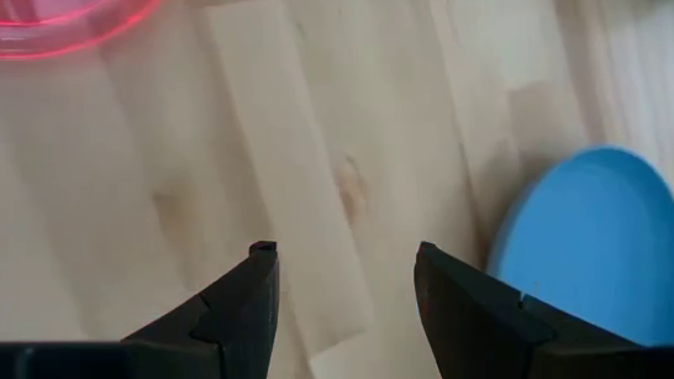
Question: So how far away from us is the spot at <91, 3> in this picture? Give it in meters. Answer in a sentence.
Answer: It's roughly 0.168 meters from the lens.

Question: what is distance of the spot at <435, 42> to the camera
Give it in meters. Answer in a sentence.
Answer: It's about 0.248 meters away.

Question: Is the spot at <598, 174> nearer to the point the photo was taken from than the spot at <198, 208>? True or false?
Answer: false

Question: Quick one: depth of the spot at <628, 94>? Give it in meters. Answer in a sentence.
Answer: The depth is 0.330 meters.

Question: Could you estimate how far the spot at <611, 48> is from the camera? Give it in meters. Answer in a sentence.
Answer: The spot at <611, 48> sits about 0.320 meters away.

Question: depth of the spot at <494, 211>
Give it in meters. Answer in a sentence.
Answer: It's 0.271 meters away.

